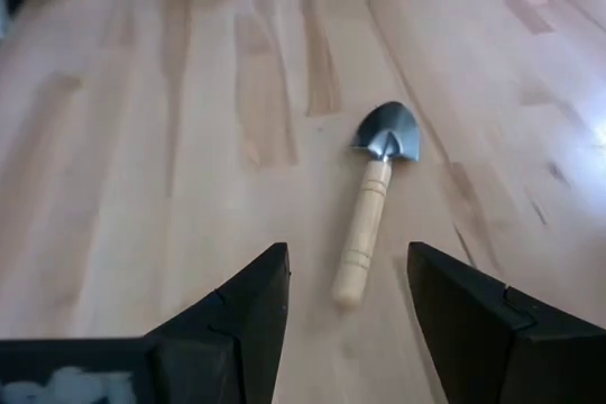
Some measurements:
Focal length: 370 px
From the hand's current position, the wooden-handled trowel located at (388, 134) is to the right.
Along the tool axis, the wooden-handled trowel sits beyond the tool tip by 6.3 inches.
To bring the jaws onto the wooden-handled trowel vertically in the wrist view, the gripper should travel 0.3 inches up.
